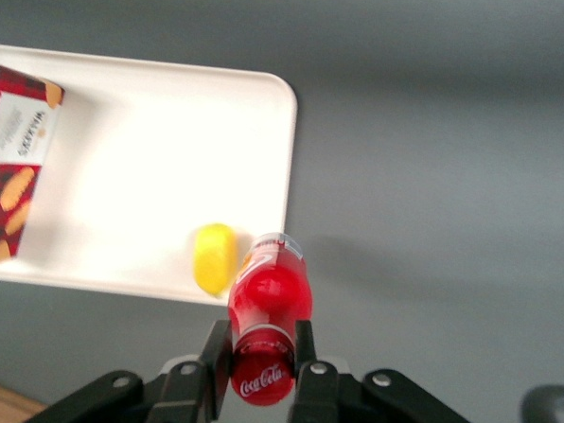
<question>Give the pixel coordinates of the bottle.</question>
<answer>(269, 295)</answer>
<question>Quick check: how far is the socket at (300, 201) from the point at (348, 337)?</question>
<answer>I don't see a socket.</answer>
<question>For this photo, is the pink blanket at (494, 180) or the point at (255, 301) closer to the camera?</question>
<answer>This image doesn't seem to have a pink blanket in it.</answer>
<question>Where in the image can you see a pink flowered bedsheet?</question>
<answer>There isn't a pink flowered bedsheet in this view.</answer>
